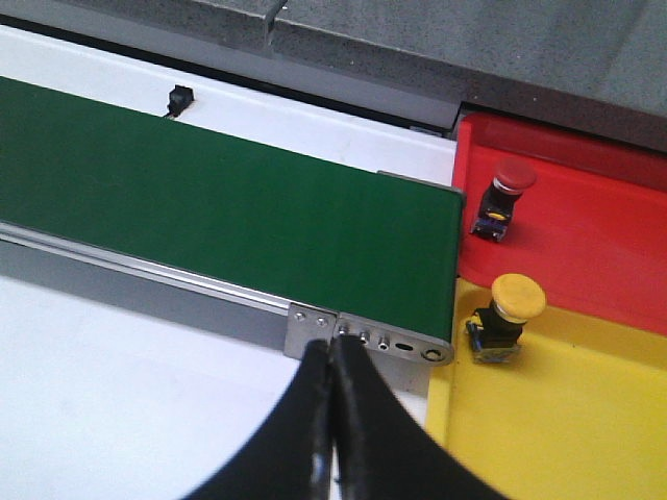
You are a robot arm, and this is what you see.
What's the depth of the spot at pixel 268,52 in this frame?
(a) 12.3cm
(b) 26.7cm
(c) 125.4cm
(d) 57.9cm
Answer: d
From this vantage point, how far off is the spot at pixel 166,471?
(a) 51.9cm
(b) 33.0cm
(c) 81.7cm
(d) 21.0cm
Answer: b
Ranking the spot at pixel 546,143 and the spot at pixel 467,282 by distance from the camera, which comes out farther?
(a) the spot at pixel 546,143
(b) the spot at pixel 467,282
Answer: a
Tell me how far into the scene the spot at pixel 601,146 sits, measured from the camera.
(a) 102.0cm
(b) 30.9cm
(c) 17.0cm
(d) 56.1cm
Answer: d
